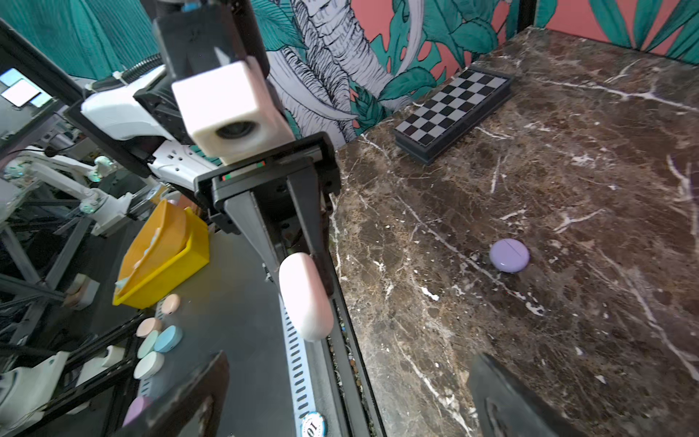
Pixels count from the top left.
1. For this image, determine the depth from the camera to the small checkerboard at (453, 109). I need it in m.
0.543
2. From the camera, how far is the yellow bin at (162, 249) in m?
0.587
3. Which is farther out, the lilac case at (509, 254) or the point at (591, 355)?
lilac case at (509, 254)
